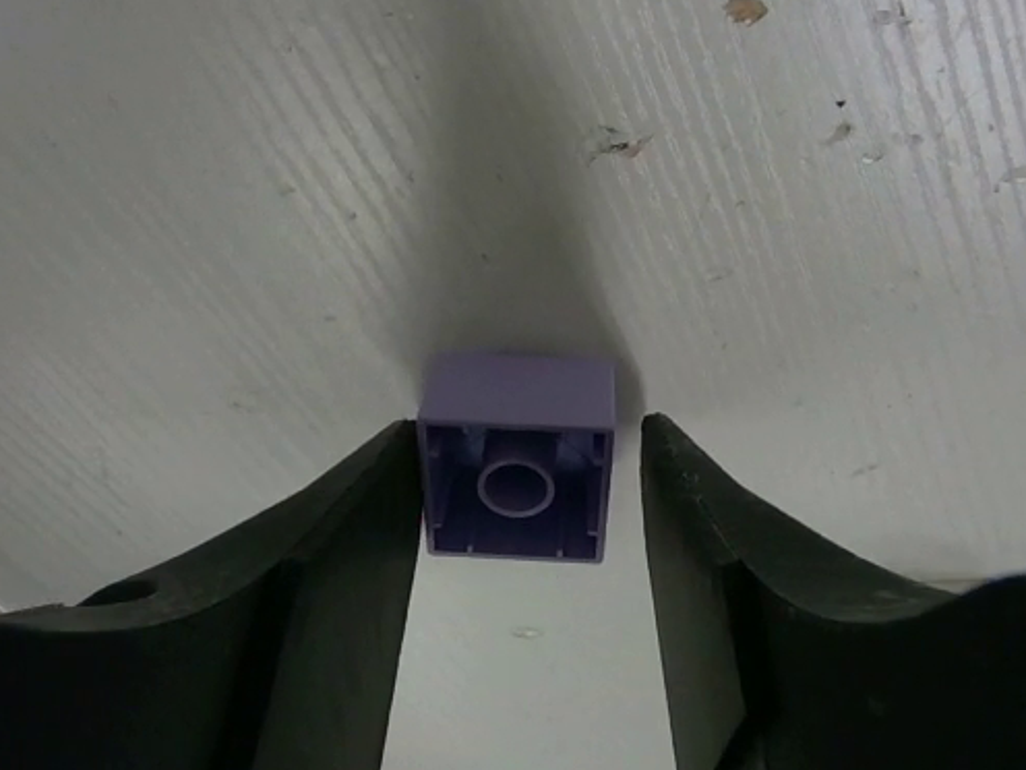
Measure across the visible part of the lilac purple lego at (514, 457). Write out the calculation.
Physical size ~ 3.5 cm
Edge pixels: (509, 555), (520, 357)
Size in the image = sqrt((520 - 509)**2 + (555 - 357)**2) = 198 px
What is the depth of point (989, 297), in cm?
14.2
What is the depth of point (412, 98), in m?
0.127
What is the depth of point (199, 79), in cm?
12.6
